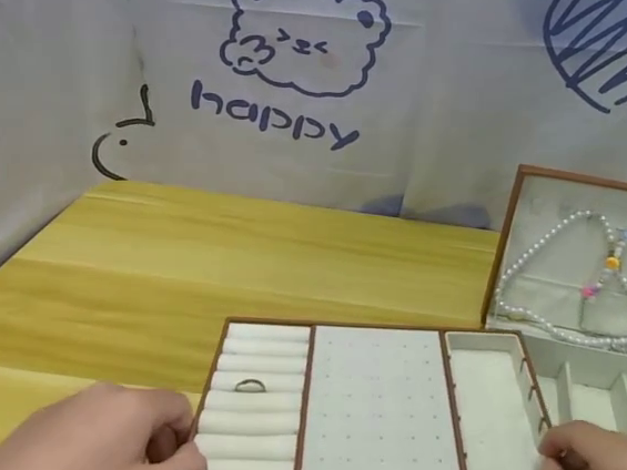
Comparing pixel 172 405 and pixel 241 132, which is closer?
pixel 172 405

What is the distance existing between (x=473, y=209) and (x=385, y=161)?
14.0 centimetres

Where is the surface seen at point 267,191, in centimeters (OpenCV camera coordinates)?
(-6.1, -6.6, 77.3)

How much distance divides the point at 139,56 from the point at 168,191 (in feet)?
0.656

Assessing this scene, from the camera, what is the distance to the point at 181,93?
687mm

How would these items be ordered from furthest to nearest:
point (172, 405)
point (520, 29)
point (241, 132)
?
point (241, 132) > point (520, 29) > point (172, 405)

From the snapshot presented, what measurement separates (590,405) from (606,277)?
14.2cm

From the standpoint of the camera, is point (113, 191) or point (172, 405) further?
point (113, 191)

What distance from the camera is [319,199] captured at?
2.507 ft

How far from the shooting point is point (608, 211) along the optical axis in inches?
18.38

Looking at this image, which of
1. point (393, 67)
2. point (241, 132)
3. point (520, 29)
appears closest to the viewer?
point (520, 29)

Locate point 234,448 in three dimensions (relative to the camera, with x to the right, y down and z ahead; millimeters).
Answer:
(-41, 128, 337)

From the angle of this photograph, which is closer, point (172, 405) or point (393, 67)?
point (172, 405)

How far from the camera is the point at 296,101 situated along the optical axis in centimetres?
66.5

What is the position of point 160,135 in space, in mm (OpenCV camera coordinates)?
(-195, -144, 745)

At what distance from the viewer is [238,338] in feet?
1.316

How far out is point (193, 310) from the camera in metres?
0.594

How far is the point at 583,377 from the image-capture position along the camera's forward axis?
1.773 feet

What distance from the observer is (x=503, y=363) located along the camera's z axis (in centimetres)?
39.8

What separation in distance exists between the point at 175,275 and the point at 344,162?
0.247 meters

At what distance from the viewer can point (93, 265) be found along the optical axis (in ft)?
2.143

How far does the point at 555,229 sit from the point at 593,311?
103 millimetres

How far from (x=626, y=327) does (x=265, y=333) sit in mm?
343
